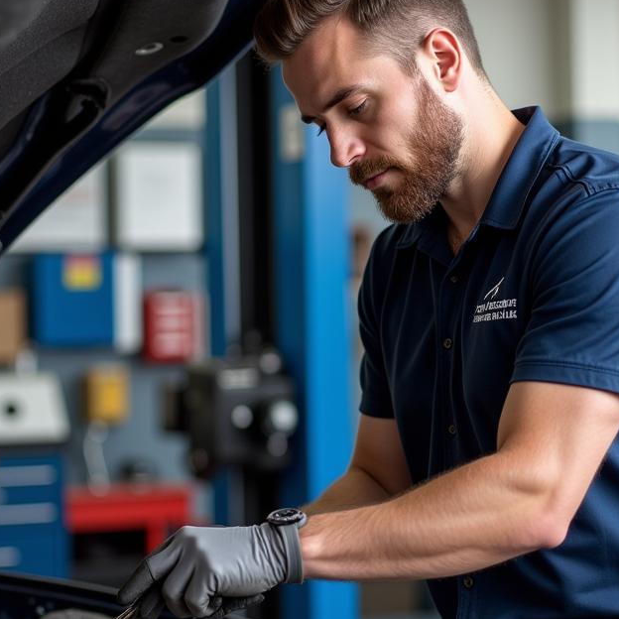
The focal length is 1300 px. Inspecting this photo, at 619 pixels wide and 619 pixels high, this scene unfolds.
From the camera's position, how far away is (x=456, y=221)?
1.58 metres

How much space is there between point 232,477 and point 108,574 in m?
1.77

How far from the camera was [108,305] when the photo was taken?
5524 millimetres

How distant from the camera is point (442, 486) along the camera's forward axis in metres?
1.21

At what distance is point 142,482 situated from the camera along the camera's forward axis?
5527mm

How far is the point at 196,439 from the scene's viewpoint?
334 cm

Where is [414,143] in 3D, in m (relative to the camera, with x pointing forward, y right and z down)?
(1.49, 0.12, -0.19)

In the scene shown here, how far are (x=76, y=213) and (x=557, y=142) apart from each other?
4359 millimetres

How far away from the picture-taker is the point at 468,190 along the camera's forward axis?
1545mm

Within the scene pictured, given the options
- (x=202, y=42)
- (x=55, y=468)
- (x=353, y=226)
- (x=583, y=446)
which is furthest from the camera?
(x=353, y=226)

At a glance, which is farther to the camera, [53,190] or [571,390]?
[53,190]

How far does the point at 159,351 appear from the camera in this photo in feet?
18.5

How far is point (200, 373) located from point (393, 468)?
1.65 m

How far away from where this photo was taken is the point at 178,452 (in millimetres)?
5811

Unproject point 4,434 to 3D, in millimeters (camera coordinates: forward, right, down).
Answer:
(4902, -1147, 472)

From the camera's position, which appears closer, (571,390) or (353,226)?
(571,390)

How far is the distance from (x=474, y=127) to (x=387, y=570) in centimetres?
57

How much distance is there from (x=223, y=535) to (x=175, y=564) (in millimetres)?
58

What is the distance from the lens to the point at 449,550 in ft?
3.94

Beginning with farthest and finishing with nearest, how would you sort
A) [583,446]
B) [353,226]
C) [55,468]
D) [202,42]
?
[353,226] > [55,468] > [202,42] > [583,446]

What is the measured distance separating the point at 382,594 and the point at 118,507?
116 cm

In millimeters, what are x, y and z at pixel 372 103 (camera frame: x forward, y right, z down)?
(1488, 72, -235)

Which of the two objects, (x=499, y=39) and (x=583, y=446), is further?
(x=499, y=39)
